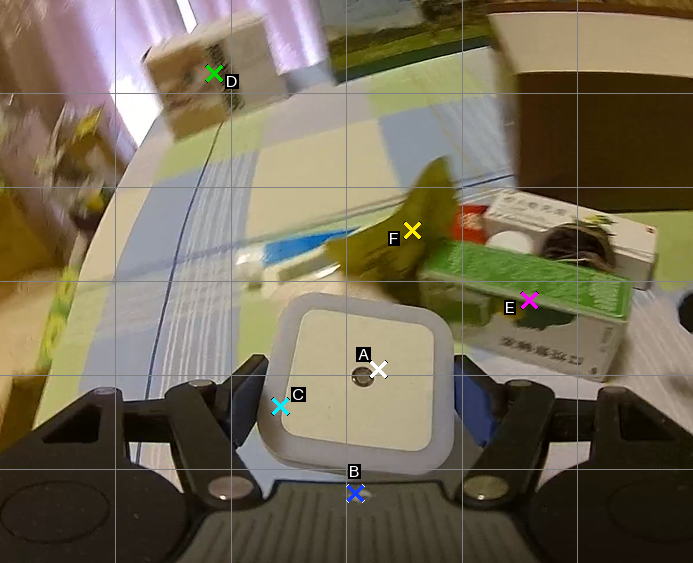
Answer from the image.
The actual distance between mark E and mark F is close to 7 centimetres.
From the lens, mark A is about 13 centimetres away.
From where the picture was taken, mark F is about 23 centimetres away.
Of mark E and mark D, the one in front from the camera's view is mark E.
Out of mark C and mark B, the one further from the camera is mark C.
